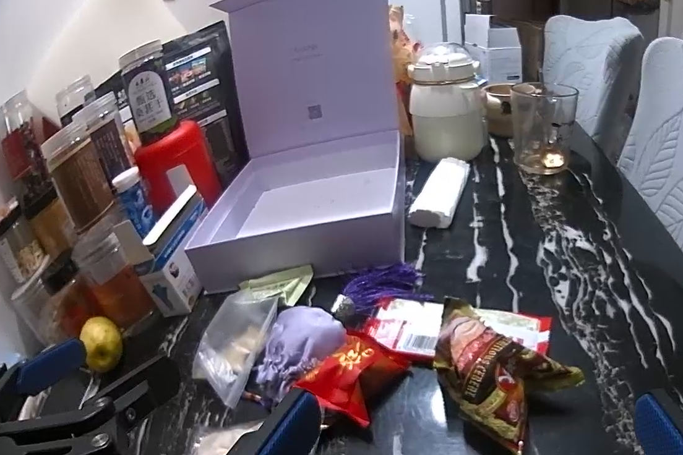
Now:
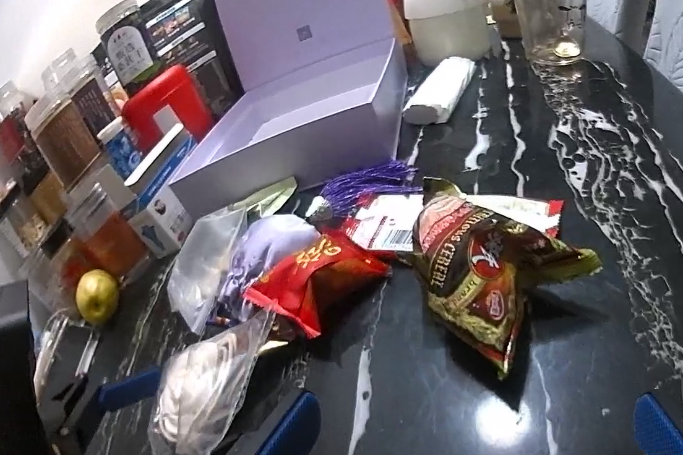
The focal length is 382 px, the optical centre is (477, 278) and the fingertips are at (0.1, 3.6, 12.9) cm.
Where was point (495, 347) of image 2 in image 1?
[513, 441]
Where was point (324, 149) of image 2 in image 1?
[341, 245]
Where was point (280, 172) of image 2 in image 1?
[297, 258]
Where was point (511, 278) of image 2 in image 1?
[522, 390]
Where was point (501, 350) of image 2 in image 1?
[516, 442]
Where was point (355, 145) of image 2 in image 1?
[370, 245]
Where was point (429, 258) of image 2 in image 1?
[464, 375]
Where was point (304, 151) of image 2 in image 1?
[322, 244]
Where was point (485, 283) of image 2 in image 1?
[506, 396]
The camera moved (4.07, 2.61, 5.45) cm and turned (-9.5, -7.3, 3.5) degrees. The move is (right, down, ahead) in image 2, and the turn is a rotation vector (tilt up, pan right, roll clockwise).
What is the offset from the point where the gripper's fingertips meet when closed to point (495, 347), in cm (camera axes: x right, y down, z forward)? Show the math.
In image 1: (513, 441)
Lens distortion: small
Without the rotation = (513, 441) rotated by (9.5, 7.3, -3.5) degrees = (567, 369)
Disparity in x = 567 − 495 = 72 px
Pixels from centre = 567 − 477 = 90 px
Depth = (focal length × move right − pixels from centre × move ahead) / disparity = (382 × 4.07 − 90 × 5.45) / 72 = (1554.74 − 490.5) / 72 = 1064.24 / 72 = 14.8 cm
Right of the camera = (x − centre x) × depth / focal length = (495 − 477) × 14.8 / 382 = 0.7 cm
Down from the camera = (y − centre y) × depth / focal length = (347 − 278) × 14.8 / 382 = 2.7 cm
From the fingertips = (right, down, depth) − fingertips = (0.7, 2.7, 14.8) − (0.1, 3.6, 12.9) = (0.6, -0.9, 1.9) cm
Would the fingertips close on that exact spot? no
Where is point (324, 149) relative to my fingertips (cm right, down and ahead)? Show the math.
In image 1: (341, 245)
Lens distortion: too large to triangulate
Depth ≈ 27.6 cm
Right of the camera ≈ -12.3 cm
Down from the camera ≈ -10.3 cm
From the fingertips = (right, down, depth) − fingertips = (-12.3, -10.3, 27.6) − (0.1, 3.6, 12.9) = (-12.4, -13.9, 14.7) cm
Would the fingertips close on that exact spot? no
